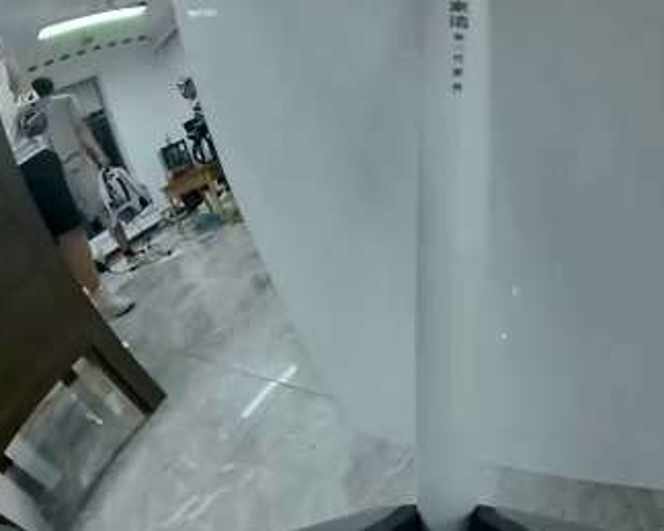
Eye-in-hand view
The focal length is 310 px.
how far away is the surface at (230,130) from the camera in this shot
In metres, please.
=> Maybe 0.247 m.
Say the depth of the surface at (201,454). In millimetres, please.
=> That's 473 mm.
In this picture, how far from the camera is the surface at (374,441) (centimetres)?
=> The camera is 36.8 cm from the surface at (374,441).
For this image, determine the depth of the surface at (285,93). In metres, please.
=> The surface at (285,93) sits about 0.202 m away.
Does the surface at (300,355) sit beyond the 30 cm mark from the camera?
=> Yep
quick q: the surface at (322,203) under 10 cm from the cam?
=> Nope
